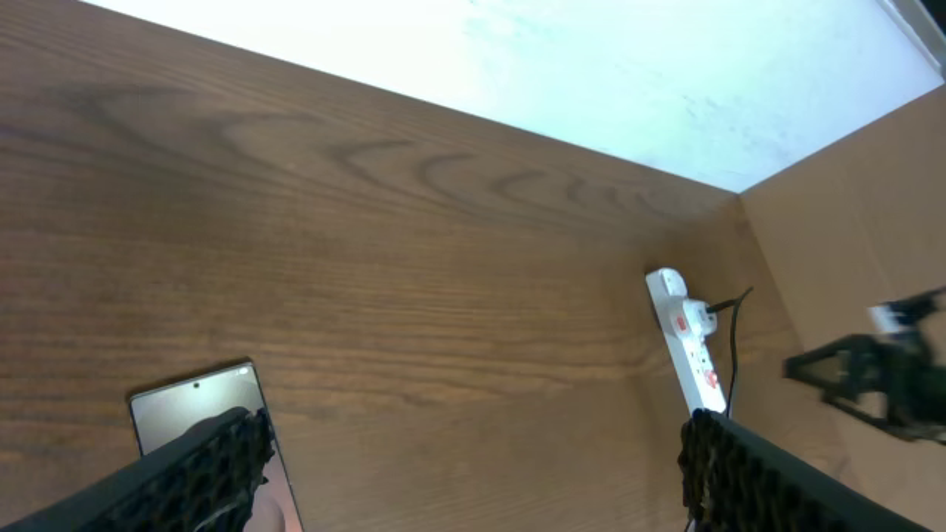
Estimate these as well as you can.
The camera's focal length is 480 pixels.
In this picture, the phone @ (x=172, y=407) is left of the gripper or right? left
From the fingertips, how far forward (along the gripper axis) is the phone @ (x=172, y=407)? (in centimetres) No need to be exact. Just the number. 17
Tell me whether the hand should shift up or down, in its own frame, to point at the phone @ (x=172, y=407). down
